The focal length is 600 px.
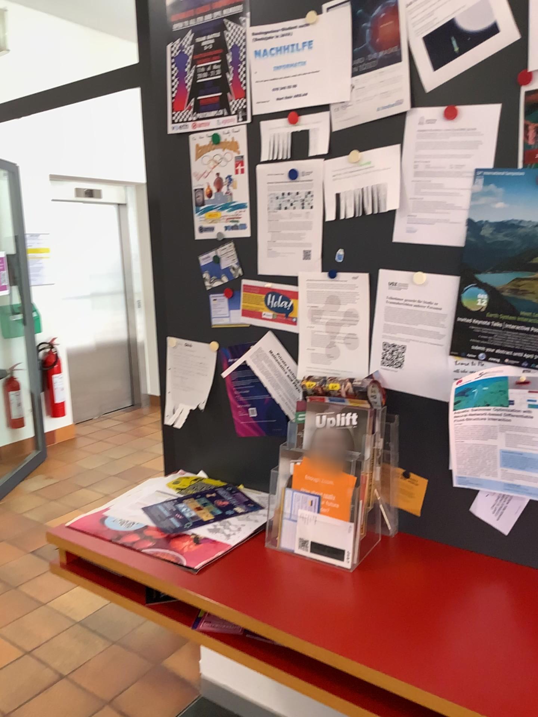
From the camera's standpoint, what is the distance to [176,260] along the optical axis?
1866 mm

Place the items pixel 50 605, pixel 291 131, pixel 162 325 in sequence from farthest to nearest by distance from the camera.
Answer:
pixel 50 605, pixel 162 325, pixel 291 131

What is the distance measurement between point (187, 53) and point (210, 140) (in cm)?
26

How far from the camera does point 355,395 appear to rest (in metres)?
1.49

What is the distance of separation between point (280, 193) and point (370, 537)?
0.93 m

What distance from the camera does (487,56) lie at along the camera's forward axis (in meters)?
1.24

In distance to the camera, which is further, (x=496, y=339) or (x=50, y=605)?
(x=50, y=605)

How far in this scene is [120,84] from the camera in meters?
2.48

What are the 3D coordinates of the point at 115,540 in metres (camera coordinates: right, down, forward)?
(-0.39, 0.48, 1.51)

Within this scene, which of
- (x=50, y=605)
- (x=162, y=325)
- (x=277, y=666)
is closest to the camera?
(x=277, y=666)

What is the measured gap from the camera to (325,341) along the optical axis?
1.61 meters

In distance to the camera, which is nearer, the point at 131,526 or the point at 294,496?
the point at 294,496

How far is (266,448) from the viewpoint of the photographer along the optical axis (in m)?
1.77

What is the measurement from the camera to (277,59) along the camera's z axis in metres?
1.55

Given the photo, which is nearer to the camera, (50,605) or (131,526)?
(131,526)

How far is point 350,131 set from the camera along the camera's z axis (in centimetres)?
146

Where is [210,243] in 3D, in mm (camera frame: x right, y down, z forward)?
(-173, -321, 1787)

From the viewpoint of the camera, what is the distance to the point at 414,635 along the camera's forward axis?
44.3 inches

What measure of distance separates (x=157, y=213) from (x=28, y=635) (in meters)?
1.91

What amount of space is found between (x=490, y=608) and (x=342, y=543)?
1.13 ft

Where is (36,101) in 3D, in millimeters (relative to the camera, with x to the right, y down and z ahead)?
(-1091, -1178, 2812)

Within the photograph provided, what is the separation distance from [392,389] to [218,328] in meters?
0.58

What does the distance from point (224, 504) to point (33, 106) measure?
2.19 meters
